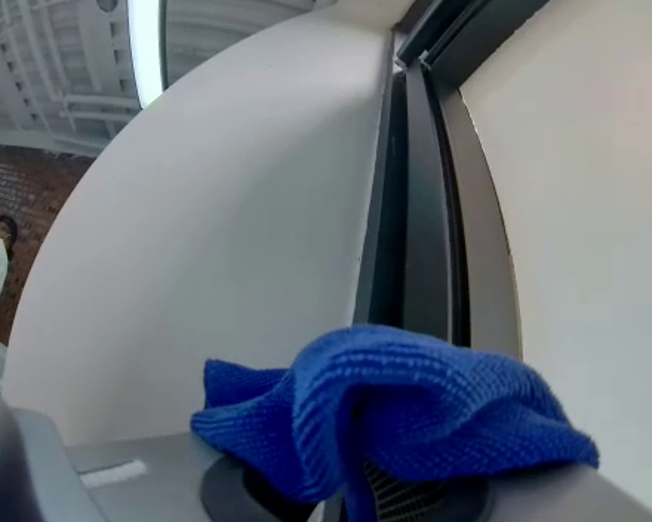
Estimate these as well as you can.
Has point x=511, y=114 got more than 8.3 cm of space between it and the camera? Write 1 for yes and 0 for no. -> 1
Work out whether point x=375, y=291 or point x=433, y=224 is the more distant one. Use a full sentence. -> Of the pair point x=375, y=291 and point x=433, y=224, the one farther out is point x=375, y=291.
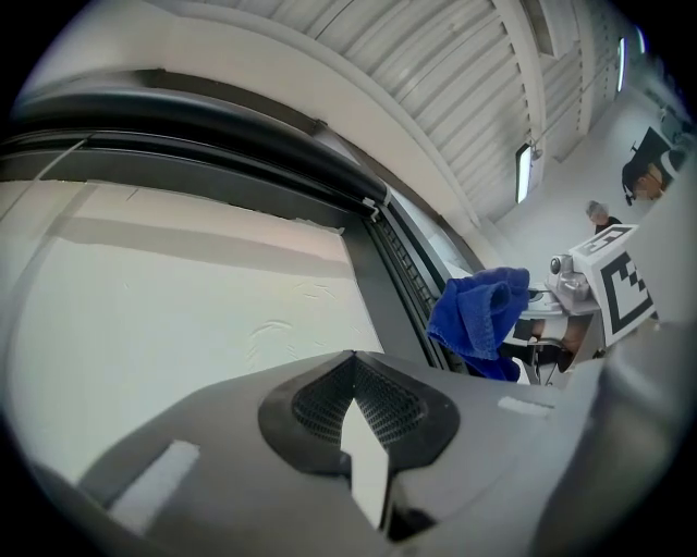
Has the cloth at pixel x=479, y=317 got more than 4.1 cm of space between it and the camera? Write 1 for yes and 0 for no. -> 1
Work out whether point x=460, y=222 or point x=338, y=338 is the more distant one. Use a full sentence. -> Of the pair point x=460, y=222 and point x=338, y=338, the one farther out is point x=460, y=222.
